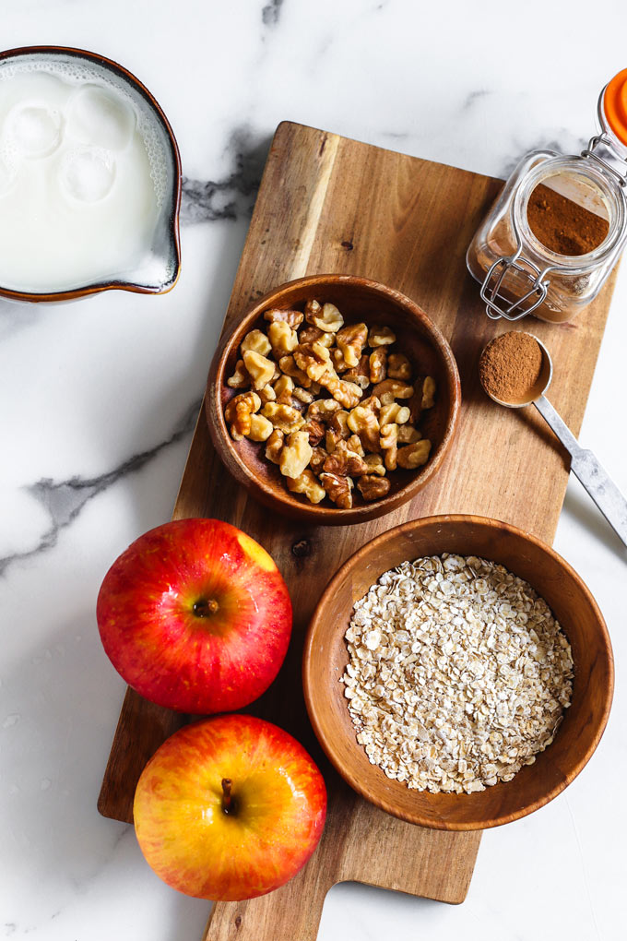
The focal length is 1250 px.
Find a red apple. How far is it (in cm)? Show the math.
Position in the image: (195, 617)
Opposite edges: (135, 542), (260, 695)
Span in pixels = sqrt((260 - 135)^2 + (695 - 542)^2) = 198 px
Actual span: about 7.5 cm
Depth = focal length * actual span / span in pixels = 1250 * 7.5 / 198 = 47.3 cm
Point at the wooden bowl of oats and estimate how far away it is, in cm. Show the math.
Position in the image: (458, 673)
Opposite edges: (396, 527), (517, 817)
Span in pixels = sqrt((517 - 396)^2 + (817 - 527)^2) = 314 px
Actual span: about 12.9 cm
Depth = focal length * actual span / span in pixels = 1250 * 12.9 / 314 = 51.4 cm
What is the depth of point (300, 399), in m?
0.52
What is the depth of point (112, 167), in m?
0.51
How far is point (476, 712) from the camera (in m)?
0.51
